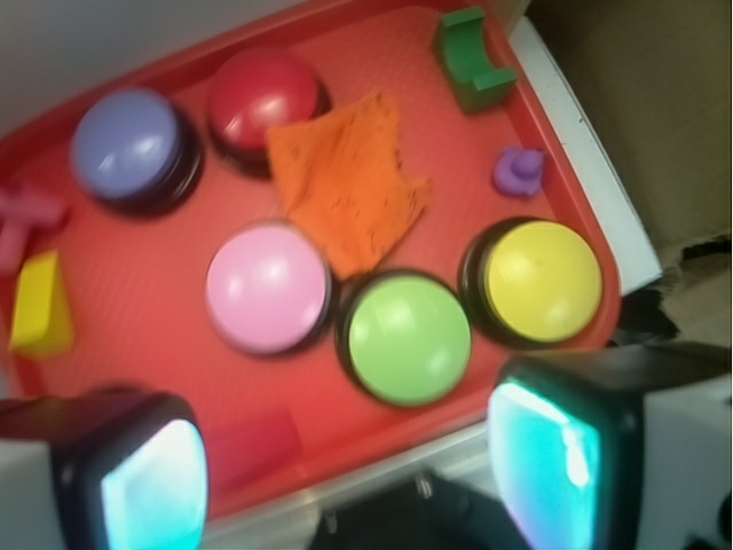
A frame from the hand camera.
Along the camera's viewing axis, pixel 395,26 is 27.8cm out.
The straight-line distance between pixel 395,26 and pixel 480,469 is 32.2cm.
Pixel 94,86 is at a depth of 26.1cm.
Pixel 289,292 and pixel 623,109 are 26.8cm apart.
From where the picture was taken, pixel 623,109 is about 25.3cm away.
From the lens, pixel 348,177 is about 23.2cm away.
The estimated depth of pixel 340,416 from the camera is 24.5cm.
